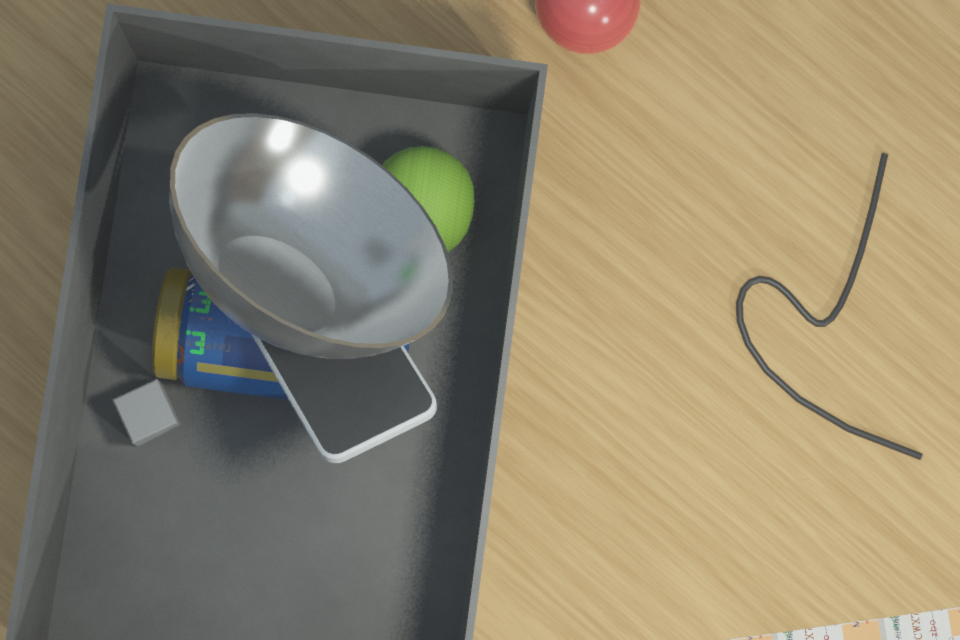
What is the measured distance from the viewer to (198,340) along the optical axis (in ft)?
4.075

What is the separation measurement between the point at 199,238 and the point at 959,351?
492 millimetres

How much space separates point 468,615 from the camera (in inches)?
46.58

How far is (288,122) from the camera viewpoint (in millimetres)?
1230

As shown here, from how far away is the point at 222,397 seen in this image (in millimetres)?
1310

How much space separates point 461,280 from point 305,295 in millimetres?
144

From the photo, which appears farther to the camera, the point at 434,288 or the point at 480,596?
the point at 480,596

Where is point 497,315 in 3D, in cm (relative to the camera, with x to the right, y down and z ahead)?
(1.1, -0.3, 132.3)

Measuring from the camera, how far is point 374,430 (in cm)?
118.2

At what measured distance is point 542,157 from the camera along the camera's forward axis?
4.394 feet

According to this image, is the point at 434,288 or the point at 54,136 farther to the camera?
the point at 54,136

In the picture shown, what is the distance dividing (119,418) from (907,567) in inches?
19.82

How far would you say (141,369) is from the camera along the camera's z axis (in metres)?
1.310

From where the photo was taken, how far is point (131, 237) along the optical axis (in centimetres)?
132.0

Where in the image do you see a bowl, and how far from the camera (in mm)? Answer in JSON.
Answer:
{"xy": [306, 238], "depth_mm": 1245}

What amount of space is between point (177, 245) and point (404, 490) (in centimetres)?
21.1

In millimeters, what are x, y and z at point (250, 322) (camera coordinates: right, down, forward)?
(-123, 1, 1124)

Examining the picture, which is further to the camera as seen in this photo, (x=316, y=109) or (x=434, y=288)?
(x=316, y=109)
